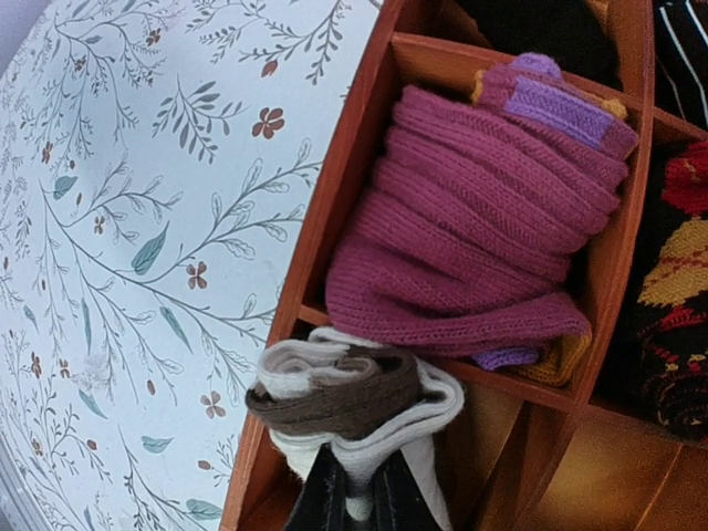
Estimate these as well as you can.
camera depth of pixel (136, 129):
18.9 centimeters
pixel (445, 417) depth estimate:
8.1 centimeters
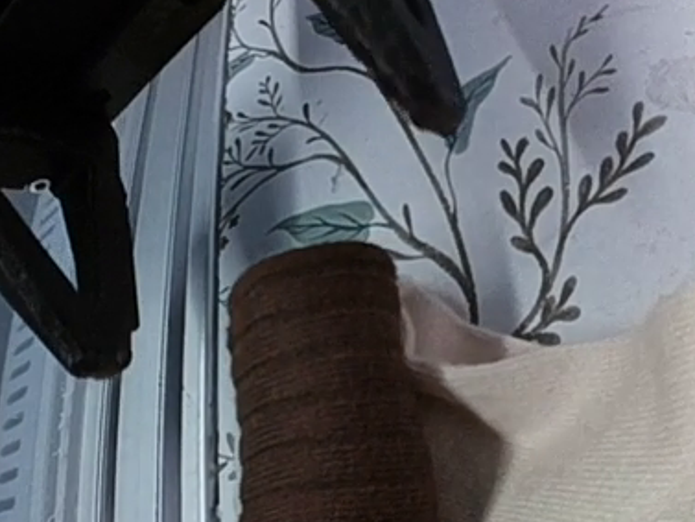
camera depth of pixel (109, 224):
13.8 centimeters
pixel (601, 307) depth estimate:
10.7 centimeters
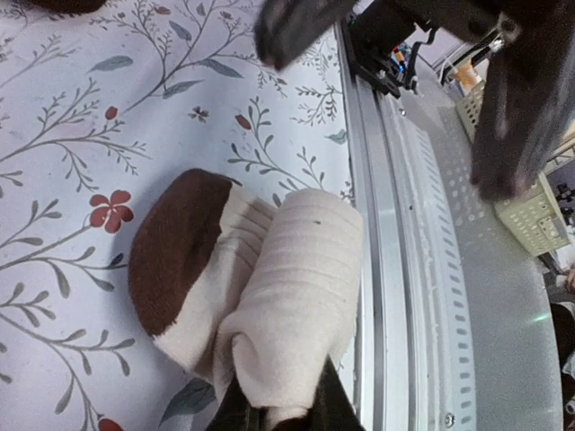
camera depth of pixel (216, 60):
17.2 centimeters
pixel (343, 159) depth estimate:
19.8 centimeters
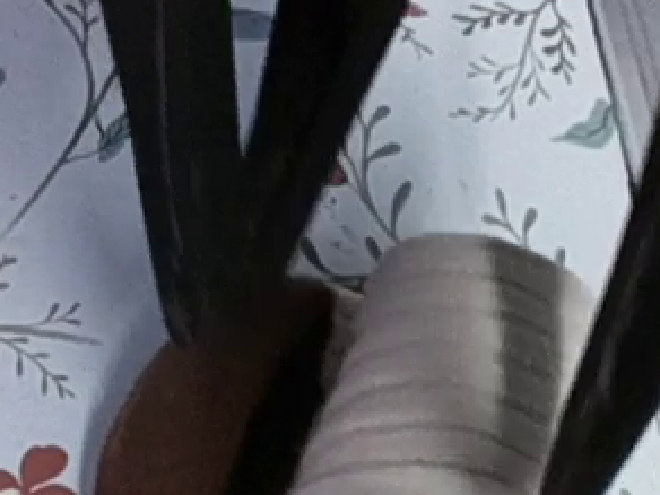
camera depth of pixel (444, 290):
10.8 centimeters
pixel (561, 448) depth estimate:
7.6 centimeters
